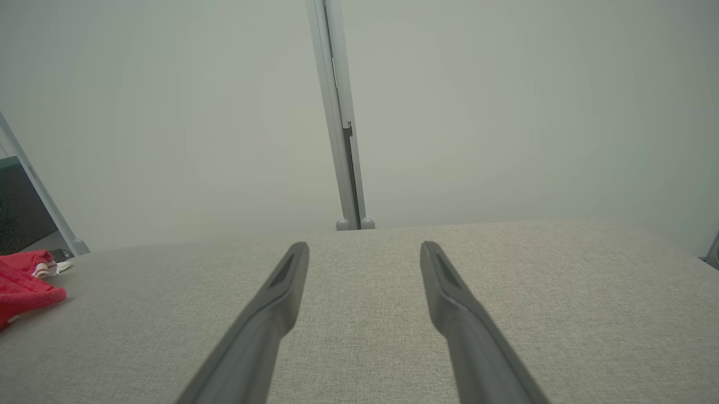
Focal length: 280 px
> Guess how far the surface at 467,188 is from the lens.
a: 0.381 m b: 0.725 m
b
> Between the surface at 661,28 and the surface at 333,373, which is further from where the shot was taken?
a: the surface at 333,373 b: the surface at 661,28
b
> The surface at 661,28 from the surface at 286,142, distance?
a: 1.645 m b: 0.861 m
b
